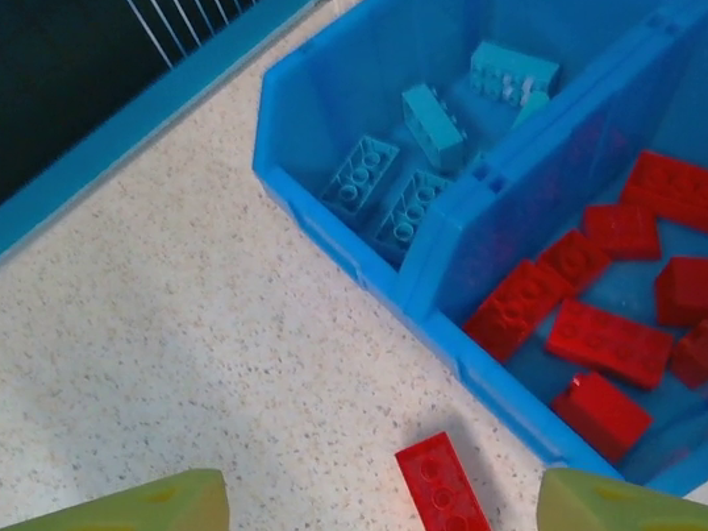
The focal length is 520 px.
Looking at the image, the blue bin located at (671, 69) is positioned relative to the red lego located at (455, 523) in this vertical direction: up.
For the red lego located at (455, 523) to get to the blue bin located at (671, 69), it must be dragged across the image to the right.
